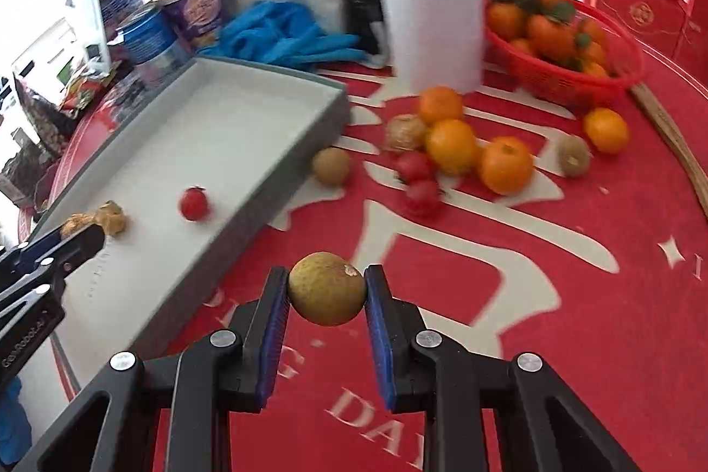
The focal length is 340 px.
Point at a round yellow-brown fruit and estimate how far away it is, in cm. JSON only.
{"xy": [324, 289], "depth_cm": 10.0}
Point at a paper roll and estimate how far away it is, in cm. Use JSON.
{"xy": [430, 0], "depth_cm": 19.4}
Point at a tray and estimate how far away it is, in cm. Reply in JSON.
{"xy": [240, 130], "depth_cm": 28.8}
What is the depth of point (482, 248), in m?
0.178
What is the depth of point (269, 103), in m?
0.300
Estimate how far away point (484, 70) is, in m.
0.267
